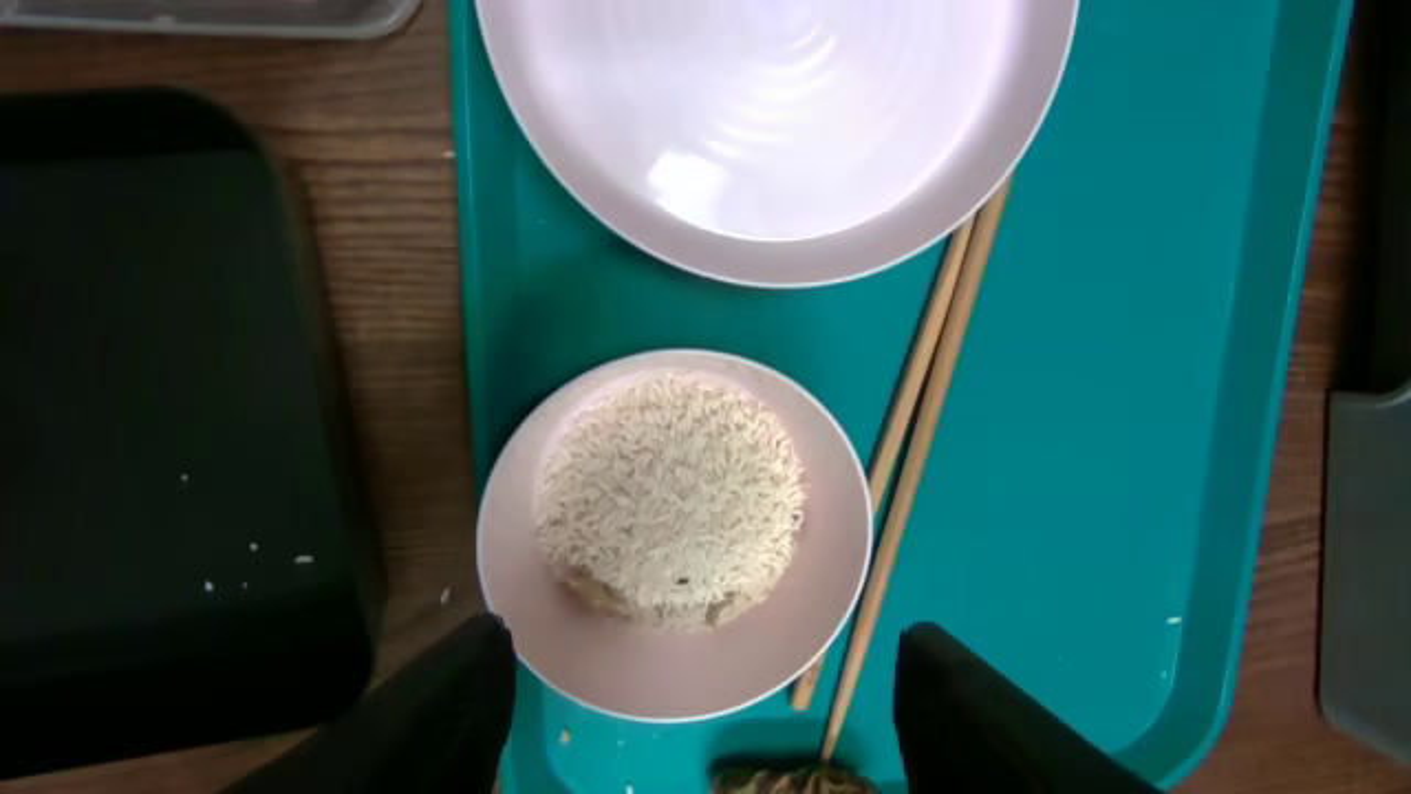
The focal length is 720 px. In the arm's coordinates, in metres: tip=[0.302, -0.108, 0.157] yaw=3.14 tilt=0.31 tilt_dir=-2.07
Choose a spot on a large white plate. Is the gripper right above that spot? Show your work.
Large white plate: at (781, 135)
Where the gripper would land: (636, 418)
Offset right in the picture ≈ 0.049 m
Offset up in the picture ≈ 0.094 m
Picture right, in the arm's axes = (cos(yaw), sin(yaw)) = (cos(3.14), sin(3.14)) = (-1.000, 0.002)
Picture up, in the arm's axes = (-sin(yaw), cos(yaw)) = (-0.002, -1.000)
Move = offset right × picture right + offset up × picture up = 0.049 × (-1.000, 0.002) + 0.094 × (-0.002, -1.000) = (-0.049, -0.094) m
Goal = tip + move = (0.302, -0.108) + (-0.049, -0.094) = (0.253, -0.202) m
Distance to move = √((-0.049)² + (-0.094)²) = 0.106 m
Lined up (within 0.02 m)? 0.106 ≥ 0.02, so no
